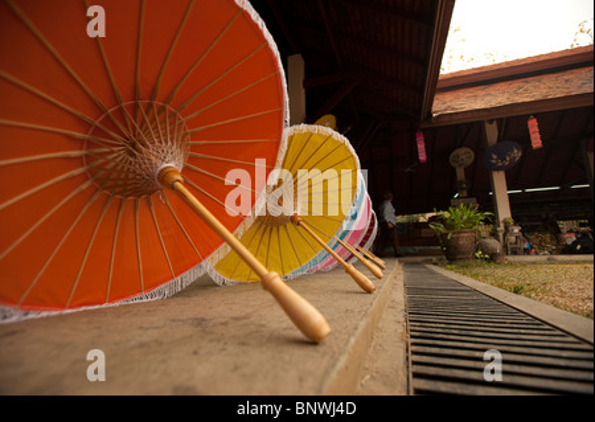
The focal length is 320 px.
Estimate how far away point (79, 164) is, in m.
0.69
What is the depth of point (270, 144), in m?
0.92
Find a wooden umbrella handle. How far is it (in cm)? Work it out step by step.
Pixel: (266, 277)
Opposite edges: (161, 169), (325, 336)
Apparent span = √((325 − 161)² + (336 − 169)²) = 234 px
Real span ≈ 38.7 cm
Depth = focal length × real span ÷ apparent span = 320 × 38.7 ÷ 234 = 52.9 cm
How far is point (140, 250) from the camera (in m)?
0.85
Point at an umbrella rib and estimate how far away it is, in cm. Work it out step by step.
Pixel: (57, 248)
Opposite edges: (17, 304), (98, 191)
Apparent span = √((98 − 17)² + (304 − 191)²) = 139 px
Real span ≈ 30.4 cm
Depth = focal length × real span ÷ apparent span = 320 × 30.4 ÷ 139 = 70.0 cm
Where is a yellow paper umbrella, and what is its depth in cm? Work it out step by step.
Pixel: (300, 208)
Opposite edges: (255, 281), (343, 136)
Apparent span = √((343 − 255)² + (281 − 136)²) = 170 px
Real span ≈ 66.0 cm
Depth = focal length × real span ÷ apparent span = 320 × 66.0 ÷ 170 = 124.2 cm
